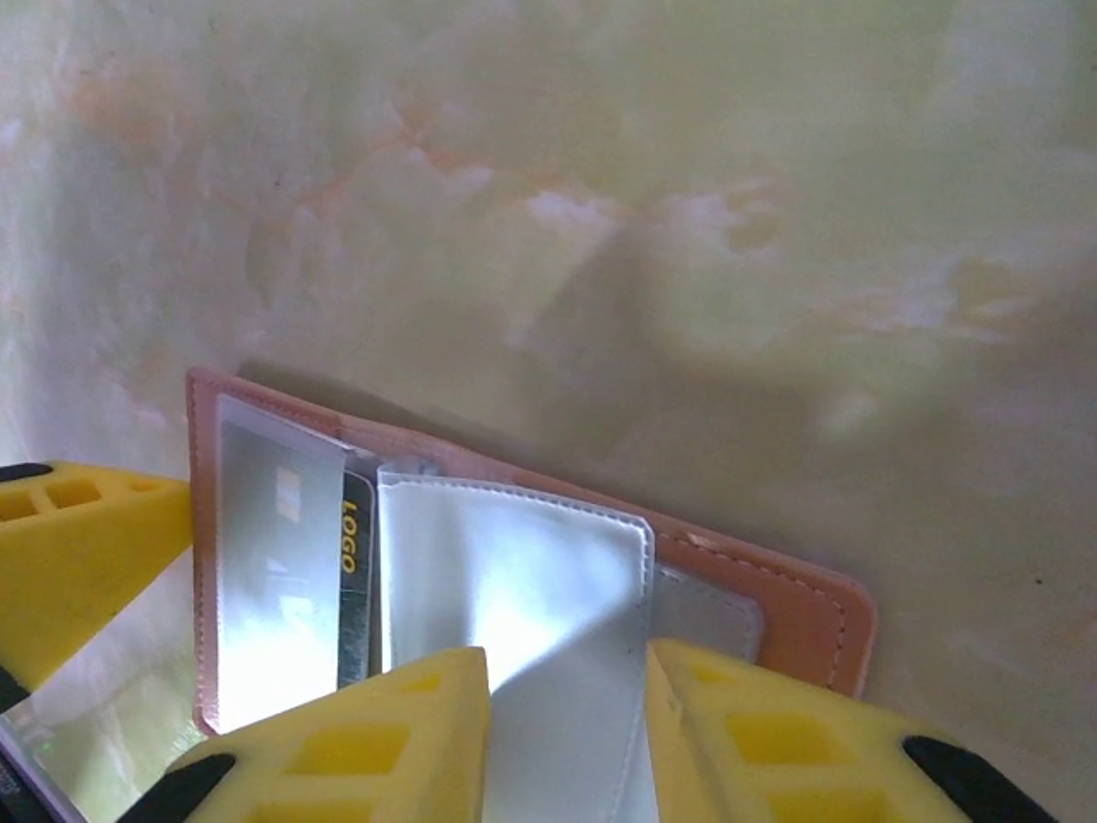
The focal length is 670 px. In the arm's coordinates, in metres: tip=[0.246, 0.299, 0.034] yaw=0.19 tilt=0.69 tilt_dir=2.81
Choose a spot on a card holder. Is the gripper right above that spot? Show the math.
Card holder: at (755, 575)
Where the gripper would land: (613, 639)
Gap right in the image ≈ 0.021 m
Gap up in the image ≈ 0.013 m
Image right, in the arm's axes = (cos(yaw), sin(yaw)) = (cos(0.19), sin(0.19)) = (0.982, 0.189)
Image up, in the arm's axes = (-sin(yaw), cos(yaw)) = (-0.189, 0.982)
Move = gap right × image right + gap up × image up = 0.021 × (0.982, 0.189) + 0.013 × (-0.189, 0.982) = (0.018, 0.017) m
Target = tip + move = (0.246, 0.299) + (0.018, 0.017) = (0.264, 0.316) m
Length of the move = √(0.018² + 0.017²) = 0.025 m
Lined up (within 0.02 m)? 0.025 ≥ 0.02, so no
